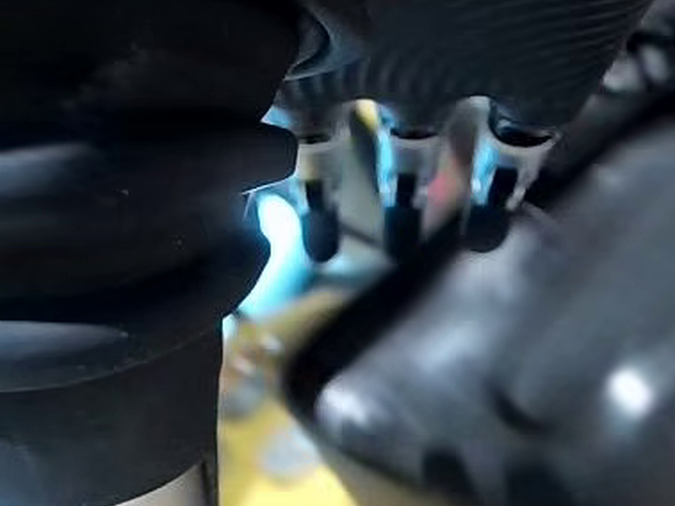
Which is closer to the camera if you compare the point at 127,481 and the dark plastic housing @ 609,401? The point at 127,481
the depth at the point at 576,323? About 16.3 cm
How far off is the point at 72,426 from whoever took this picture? About 5.8 cm
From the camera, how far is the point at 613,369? About 14.7 cm
